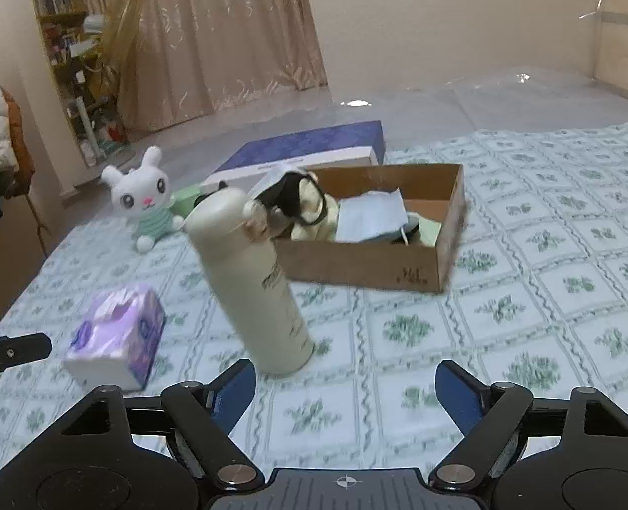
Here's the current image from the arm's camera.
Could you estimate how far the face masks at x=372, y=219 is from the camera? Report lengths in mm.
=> 469
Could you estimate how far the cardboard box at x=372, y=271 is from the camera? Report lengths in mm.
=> 419
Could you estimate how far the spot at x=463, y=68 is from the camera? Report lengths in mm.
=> 1291
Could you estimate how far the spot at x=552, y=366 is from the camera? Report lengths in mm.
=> 274
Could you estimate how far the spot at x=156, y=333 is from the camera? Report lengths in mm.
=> 456
